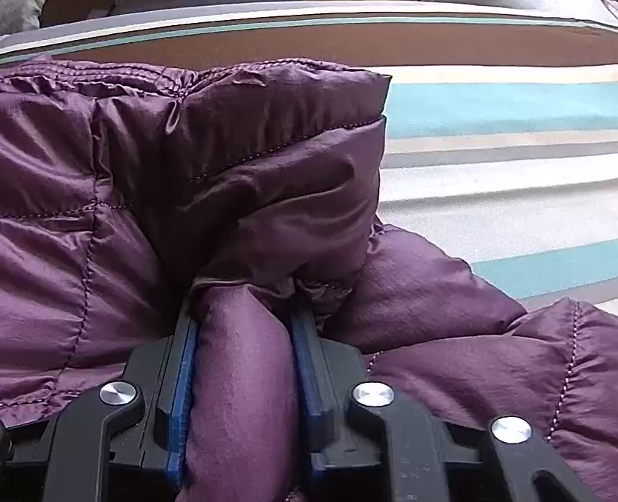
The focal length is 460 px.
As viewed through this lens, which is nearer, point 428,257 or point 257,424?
point 257,424

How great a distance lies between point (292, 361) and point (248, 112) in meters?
0.062

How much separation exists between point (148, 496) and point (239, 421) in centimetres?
2.2

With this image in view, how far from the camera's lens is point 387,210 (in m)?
0.164

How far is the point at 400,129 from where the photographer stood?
192 mm

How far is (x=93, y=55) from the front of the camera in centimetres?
23.8

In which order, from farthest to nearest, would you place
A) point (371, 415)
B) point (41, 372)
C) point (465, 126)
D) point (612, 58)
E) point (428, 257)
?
point (612, 58) > point (465, 126) > point (428, 257) > point (41, 372) > point (371, 415)

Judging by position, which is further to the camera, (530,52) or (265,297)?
(530,52)

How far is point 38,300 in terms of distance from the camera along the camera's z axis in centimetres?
10.5

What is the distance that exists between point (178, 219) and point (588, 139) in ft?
0.642

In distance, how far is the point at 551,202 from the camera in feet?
0.549

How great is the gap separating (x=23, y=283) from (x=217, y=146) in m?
0.065

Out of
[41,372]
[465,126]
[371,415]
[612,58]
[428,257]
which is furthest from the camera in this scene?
[612,58]

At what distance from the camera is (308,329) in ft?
0.339

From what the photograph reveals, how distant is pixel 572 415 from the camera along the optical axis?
0.090 m

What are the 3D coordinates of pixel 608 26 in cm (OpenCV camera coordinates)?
(24.4, -16.2, 26.8)

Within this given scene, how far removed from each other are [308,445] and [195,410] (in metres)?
0.024

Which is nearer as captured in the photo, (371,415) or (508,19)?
(371,415)

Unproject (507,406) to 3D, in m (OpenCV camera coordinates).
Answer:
(0.046, 0.036, 0.094)

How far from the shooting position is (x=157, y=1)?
762mm

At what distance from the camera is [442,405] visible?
96 millimetres

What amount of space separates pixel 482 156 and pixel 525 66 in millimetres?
96

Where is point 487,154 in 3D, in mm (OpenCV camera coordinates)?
(78, -39, 184)
